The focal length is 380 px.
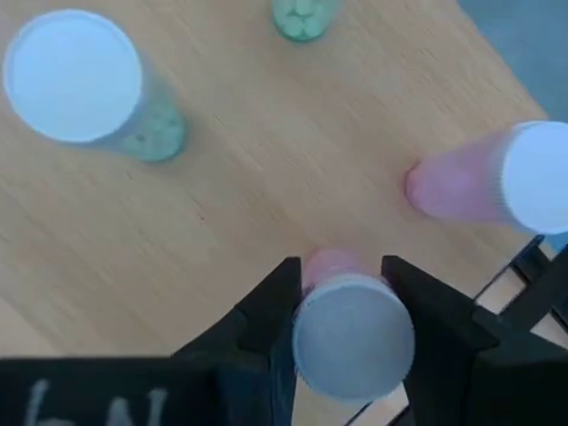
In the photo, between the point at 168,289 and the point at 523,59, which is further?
the point at 523,59

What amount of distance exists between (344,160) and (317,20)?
0.163 ft

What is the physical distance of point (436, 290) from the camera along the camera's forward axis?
8.2 cm

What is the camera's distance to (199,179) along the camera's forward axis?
0.139 metres

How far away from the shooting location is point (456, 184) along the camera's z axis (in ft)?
0.341

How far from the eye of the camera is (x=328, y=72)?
5.54 inches

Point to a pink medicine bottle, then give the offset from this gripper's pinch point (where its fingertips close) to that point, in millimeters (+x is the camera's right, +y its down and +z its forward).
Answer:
(352, 335), offset (-3, 6, -34)

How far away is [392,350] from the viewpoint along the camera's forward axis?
0.075m

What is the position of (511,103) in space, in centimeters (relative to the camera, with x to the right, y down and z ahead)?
(8.9, -4.3, 14.5)

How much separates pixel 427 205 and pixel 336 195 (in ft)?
0.107

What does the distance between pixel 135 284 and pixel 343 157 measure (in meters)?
0.088

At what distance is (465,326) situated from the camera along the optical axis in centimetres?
6.6

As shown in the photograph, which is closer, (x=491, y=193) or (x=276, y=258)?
(x=491, y=193)

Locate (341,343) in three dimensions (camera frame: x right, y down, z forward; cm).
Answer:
(1.1, 2.5, 7.5)

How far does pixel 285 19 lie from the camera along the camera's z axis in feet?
0.439

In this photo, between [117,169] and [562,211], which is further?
[117,169]

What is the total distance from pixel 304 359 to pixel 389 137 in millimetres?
96

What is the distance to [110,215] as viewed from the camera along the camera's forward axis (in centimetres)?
13.8
